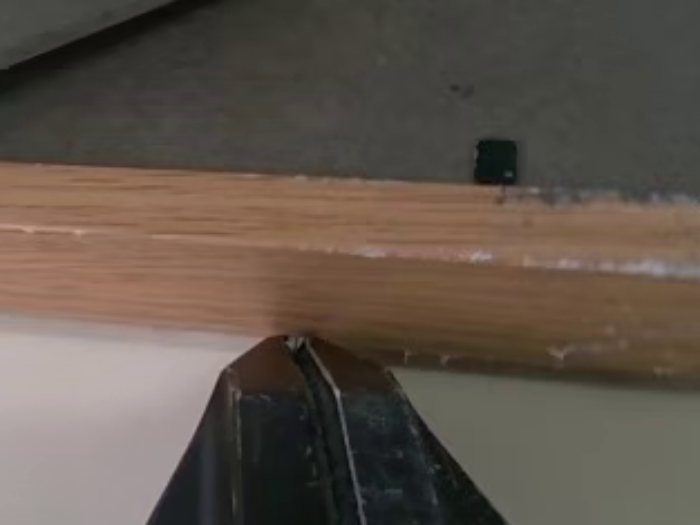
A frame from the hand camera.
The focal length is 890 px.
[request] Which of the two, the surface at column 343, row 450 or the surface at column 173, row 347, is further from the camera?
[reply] the surface at column 173, row 347
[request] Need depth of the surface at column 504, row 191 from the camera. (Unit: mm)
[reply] approx. 87 mm
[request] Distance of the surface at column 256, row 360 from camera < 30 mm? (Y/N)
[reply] N
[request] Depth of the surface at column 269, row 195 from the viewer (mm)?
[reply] approx. 90 mm
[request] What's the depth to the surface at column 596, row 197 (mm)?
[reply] approx. 86 mm
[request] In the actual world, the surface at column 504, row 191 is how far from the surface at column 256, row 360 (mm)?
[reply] approx. 29 mm
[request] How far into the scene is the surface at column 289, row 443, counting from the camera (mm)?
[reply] approx. 70 mm
